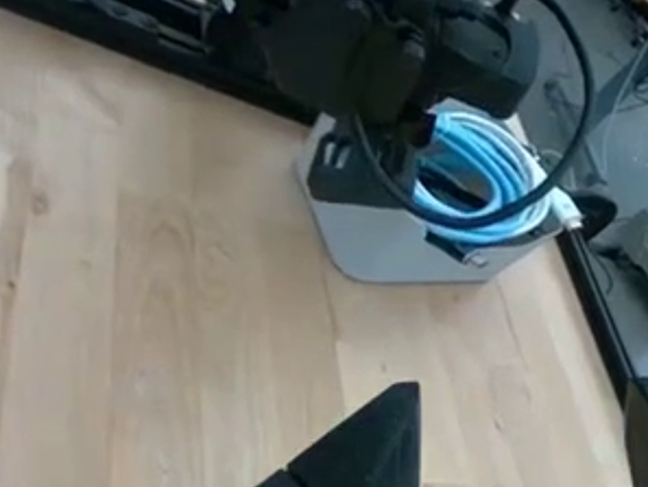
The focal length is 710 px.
extra depth of the surface at x=537, y=466 over the surface at x=151, y=313 (inches) ... 3.2
distance between the surface at x=411, y=416 and the surface at x=151, y=313 (inches) ... 13.5
distance from camera to the surface at x=481, y=468 (inches) ... 18.3
